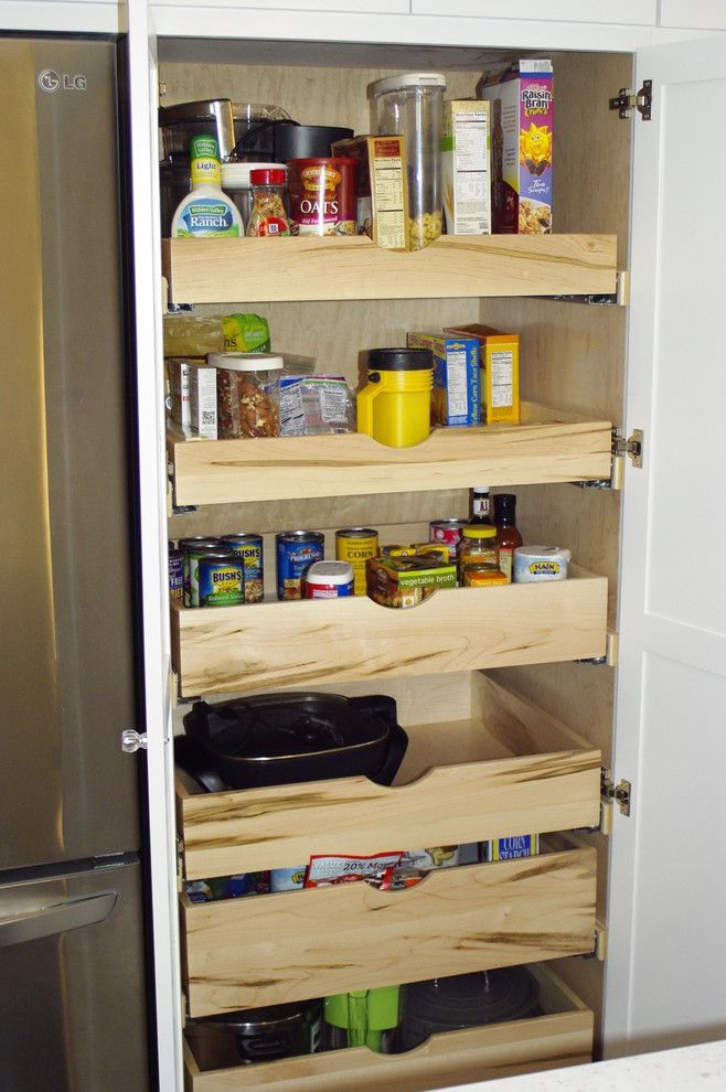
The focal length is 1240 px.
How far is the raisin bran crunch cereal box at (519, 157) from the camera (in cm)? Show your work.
Opposite edges: (516, 60), (516, 233)
Physical size ≈ 25.2 cm
Apparent size = 233 − 60 = 173 px
Distance = focal length × physical size / apparent size = 1240 × 25.2 / 173 = 180.6 cm
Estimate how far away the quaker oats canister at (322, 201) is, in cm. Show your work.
Opposite edges: (322, 158), (322, 236)
Physical size ≈ 10.8 cm
Apparent size = 236 − 158 = 78 px
Distance = focal length × physical size / apparent size = 1240 × 10.8 / 78 = 171.7 cm
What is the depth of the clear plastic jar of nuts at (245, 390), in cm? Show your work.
Opposite edges: (246, 353), (246, 439)
Physical size ≈ 12.0 cm
Apparent size = 439 − 353 = 86 px
Distance = focal length × physical size / apparent size = 1240 × 12.0 / 86 = 173.0 cm
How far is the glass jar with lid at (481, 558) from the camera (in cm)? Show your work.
Opposite edges: (469, 523), (468, 583)
Physical size ≈ 9.3 cm
Apparent size = √((469 − 468)² + (583 − 523)²) = 60 px
Distance = focal length × physical size / apparent size = 1240 × 9.3 / 60 = 192.2 cm
